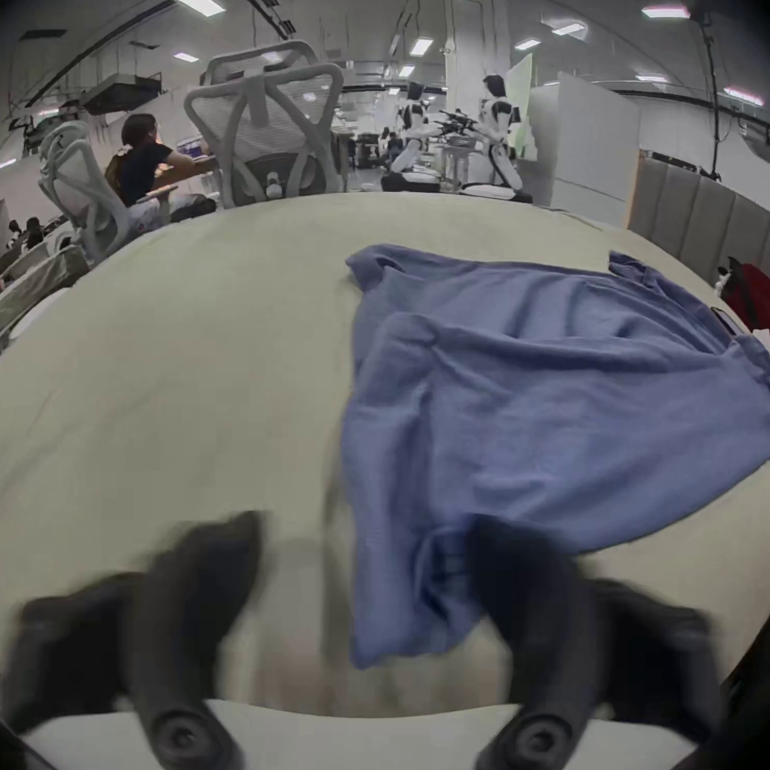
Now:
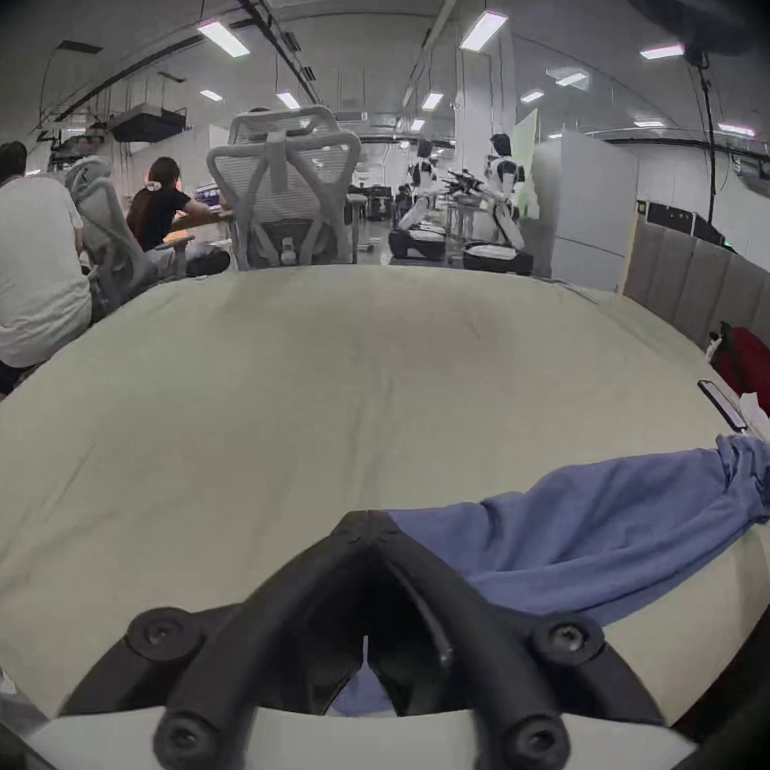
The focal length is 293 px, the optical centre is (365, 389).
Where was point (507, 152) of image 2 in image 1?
[501, 93]
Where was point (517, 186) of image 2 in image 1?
[513, 127]
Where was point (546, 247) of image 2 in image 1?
[545, 188]
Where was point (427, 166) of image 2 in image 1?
[417, 108]
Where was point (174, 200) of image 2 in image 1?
[155, 154]
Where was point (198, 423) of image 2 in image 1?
[170, 328]
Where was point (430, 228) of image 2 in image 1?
[424, 170]
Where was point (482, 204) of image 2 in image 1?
[477, 145]
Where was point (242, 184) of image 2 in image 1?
[221, 124]
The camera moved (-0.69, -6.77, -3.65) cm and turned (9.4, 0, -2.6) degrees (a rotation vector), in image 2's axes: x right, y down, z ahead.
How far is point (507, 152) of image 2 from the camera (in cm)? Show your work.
Same point in image 1: (501, 93)
Lens distortion: too large to triangulate
Estimated depth ≈ 197.0 cm
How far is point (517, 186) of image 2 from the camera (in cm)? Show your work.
Same point in image 1: (513, 127)
Lens distortion: too large to triangulate
Estimated depth ≈ 212.8 cm
